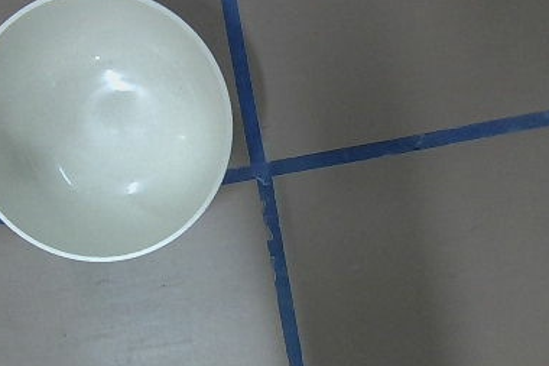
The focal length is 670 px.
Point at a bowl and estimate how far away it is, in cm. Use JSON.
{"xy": [97, 122], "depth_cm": 43.8}
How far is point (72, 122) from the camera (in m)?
0.44
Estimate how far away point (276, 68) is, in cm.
43.3
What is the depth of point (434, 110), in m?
0.43
